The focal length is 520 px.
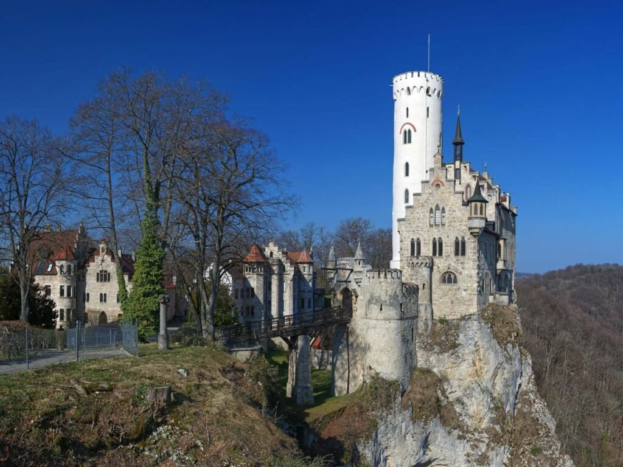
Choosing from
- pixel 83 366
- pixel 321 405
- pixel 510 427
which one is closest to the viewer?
pixel 83 366

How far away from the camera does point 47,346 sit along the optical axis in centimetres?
2319

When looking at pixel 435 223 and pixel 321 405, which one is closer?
pixel 321 405

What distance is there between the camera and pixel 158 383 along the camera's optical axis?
17.6 meters

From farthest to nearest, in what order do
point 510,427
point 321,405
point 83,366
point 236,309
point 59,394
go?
point 236,309 > point 510,427 > point 321,405 > point 83,366 > point 59,394

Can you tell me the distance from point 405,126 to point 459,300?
593 inches

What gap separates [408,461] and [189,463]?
23.4m

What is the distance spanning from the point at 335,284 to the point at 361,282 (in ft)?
12.3

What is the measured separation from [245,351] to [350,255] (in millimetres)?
46091

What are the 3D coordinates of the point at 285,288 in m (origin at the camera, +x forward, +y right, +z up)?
(49.50, -2.44, -5.20)

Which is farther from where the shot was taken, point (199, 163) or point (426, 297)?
point (426, 297)

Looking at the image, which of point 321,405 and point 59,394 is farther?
point 321,405

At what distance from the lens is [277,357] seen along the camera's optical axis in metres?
42.6

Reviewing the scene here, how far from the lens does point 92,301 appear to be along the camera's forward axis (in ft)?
160

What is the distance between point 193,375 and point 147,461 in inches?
219

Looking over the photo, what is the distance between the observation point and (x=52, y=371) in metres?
17.5

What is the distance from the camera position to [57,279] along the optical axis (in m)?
47.8

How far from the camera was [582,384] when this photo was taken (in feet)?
179

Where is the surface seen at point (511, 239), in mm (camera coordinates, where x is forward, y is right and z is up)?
(50531, 19338, -558)

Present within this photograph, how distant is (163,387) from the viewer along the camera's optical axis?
1638 cm

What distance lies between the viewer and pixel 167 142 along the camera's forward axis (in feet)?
85.3

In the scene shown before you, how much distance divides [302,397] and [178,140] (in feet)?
55.2

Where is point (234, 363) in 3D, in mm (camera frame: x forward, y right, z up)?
(23234, -3414, -5788)
